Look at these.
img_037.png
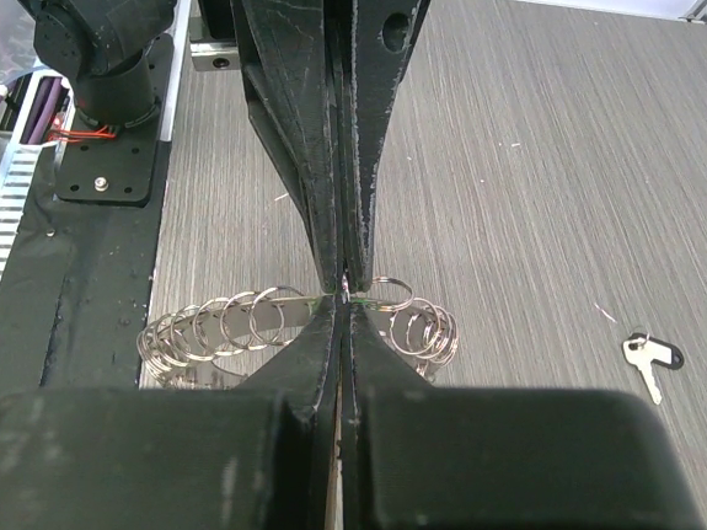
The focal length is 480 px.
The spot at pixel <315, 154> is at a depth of 134mm.
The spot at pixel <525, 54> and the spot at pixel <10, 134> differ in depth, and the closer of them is the spot at pixel <10, 134>.
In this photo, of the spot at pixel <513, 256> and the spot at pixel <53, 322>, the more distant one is the spot at pixel <513, 256>.
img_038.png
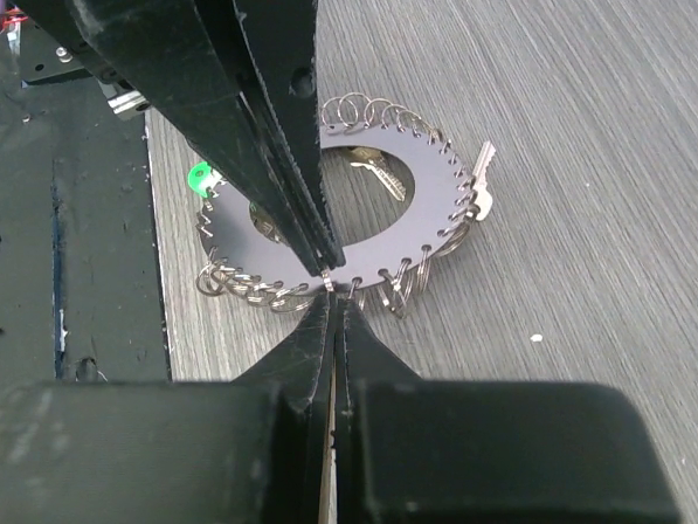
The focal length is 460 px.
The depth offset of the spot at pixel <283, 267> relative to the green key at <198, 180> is -62mm.
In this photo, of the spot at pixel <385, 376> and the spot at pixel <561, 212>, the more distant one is the spot at pixel <561, 212>.
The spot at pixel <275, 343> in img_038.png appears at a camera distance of 244mm.
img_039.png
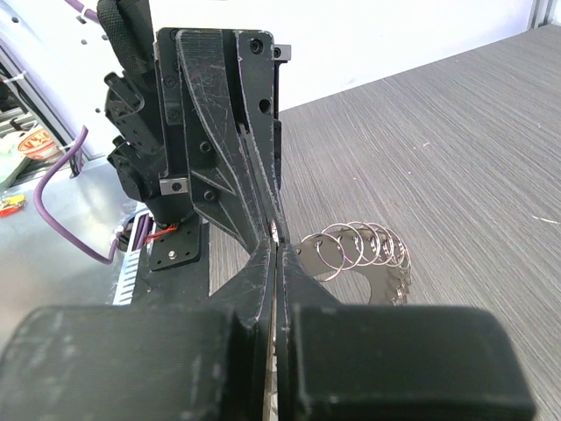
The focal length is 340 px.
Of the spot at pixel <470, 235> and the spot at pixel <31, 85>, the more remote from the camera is the spot at pixel <31, 85>.
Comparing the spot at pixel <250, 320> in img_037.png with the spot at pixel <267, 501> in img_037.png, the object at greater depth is the spot at pixel <250, 320> in img_037.png.
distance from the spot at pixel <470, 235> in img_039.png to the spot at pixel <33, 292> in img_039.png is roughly 572mm
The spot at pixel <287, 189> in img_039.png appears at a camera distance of 505mm.
